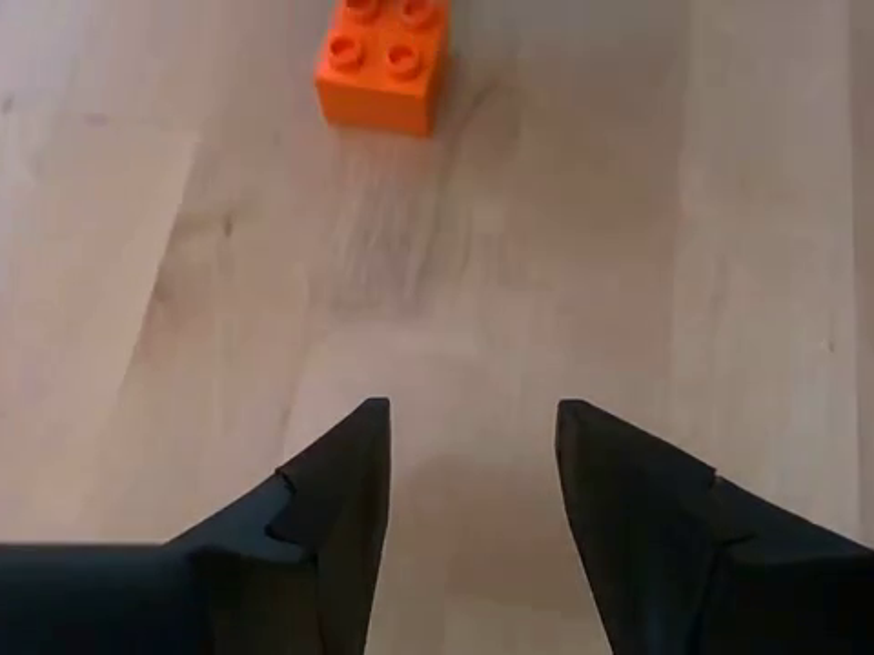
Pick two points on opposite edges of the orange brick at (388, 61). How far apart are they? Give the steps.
Real span ≈ 3.3 cm
Edges: (320, 51), (441, 69)
Apparent span = √((441 − 320)² + (69 − 51)²) = 122 px
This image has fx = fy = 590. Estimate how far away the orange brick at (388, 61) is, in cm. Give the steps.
Distance = focal length × real span ÷ apparent span = 590 × 3.3 ÷ 122 = 16.0 cm
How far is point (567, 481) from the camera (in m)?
0.10
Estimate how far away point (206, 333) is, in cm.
15.9
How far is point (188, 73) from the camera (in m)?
0.18
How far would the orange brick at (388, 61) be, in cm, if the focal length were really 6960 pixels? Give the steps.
Distance = focal length × real span ÷ apparent span = 6960 × 3.3 ÷ 122 = 188.3 cm
